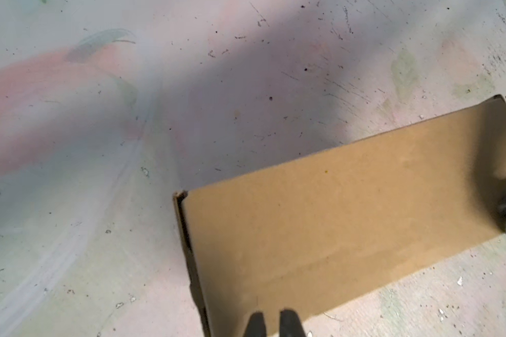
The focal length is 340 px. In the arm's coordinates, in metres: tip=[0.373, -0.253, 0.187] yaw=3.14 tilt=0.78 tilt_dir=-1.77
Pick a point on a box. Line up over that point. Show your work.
Box: at (299, 234)
Spot straight below the gripper: (256, 313)
Error right in the image ≈ 0.016 m
Error up in the image ≈ 0.023 m
Image right, in the arm's axes = (cos(yaw), sin(yaw)) = (cos(3.14), sin(3.14)) = (-1.000, 0.002)
Image up, in the arm's axes = (-sin(yaw), cos(yaw)) = (-0.002, -1.000)
Move = error right · image right + error up · image up = 0.016 · (-1.000, 0.002) + 0.023 · (-0.002, -1.000) = (-0.016, -0.023) m
Target = tip + move = (0.373, -0.253) + (-0.016, -0.023) = (0.357, -0.276) m
Length of the move = √((-0.016)² + (-0.023)²) = 0.028 m
Already lined up (within 0.02 m)? 0.028 ≥ 0.02, so no
